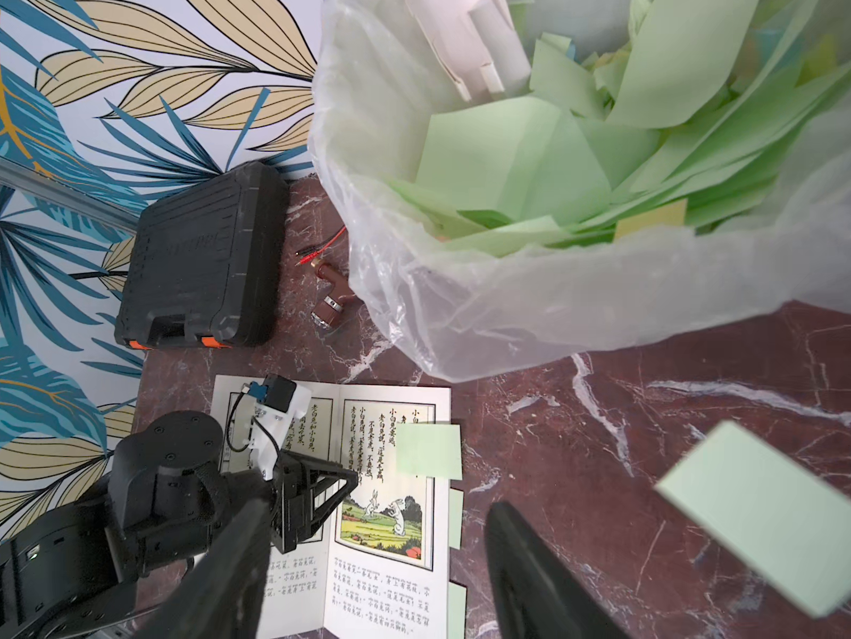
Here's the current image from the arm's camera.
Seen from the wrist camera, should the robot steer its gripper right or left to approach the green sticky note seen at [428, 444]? right
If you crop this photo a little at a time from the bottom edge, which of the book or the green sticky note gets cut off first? the book
